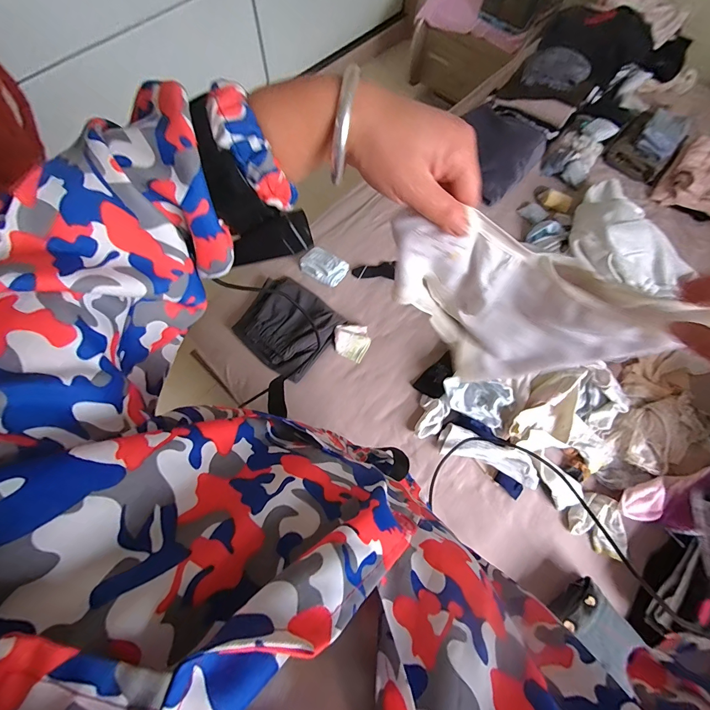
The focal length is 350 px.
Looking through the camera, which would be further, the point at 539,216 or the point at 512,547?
the point at 539,216

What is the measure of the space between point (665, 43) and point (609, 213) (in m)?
0.844

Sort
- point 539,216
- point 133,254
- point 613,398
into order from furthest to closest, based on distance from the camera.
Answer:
point 539,216 > point 613,398 > point 133,254

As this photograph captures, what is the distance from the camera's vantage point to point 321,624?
0.149m

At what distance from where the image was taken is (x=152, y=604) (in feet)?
0.465

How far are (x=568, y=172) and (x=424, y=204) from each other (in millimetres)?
1186

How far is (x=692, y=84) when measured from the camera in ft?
4.084

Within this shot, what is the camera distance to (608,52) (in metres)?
1.091

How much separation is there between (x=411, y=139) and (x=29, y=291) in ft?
0.794

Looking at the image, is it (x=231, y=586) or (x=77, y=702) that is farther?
(x=231, y=586)

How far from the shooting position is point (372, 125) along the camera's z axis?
21.5 centimetres

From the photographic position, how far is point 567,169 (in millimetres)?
1118

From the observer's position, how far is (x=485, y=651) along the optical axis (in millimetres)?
195

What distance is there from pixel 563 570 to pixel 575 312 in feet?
2.313

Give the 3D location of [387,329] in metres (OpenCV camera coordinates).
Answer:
(0.088, -0.070, 0.957)

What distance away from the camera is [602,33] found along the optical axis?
105.9cm

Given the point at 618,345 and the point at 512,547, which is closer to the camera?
the point at 618,345

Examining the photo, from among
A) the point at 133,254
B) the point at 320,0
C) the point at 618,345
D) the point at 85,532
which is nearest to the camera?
the point at 85,532

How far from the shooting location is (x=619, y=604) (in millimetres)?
714

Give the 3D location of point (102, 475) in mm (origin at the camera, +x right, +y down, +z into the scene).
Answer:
(-122, 58, 171)

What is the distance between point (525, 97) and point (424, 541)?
1.373m

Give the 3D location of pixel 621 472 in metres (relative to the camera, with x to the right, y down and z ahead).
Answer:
(0.629, 0.278, 0.832)

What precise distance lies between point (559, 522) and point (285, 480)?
825mm
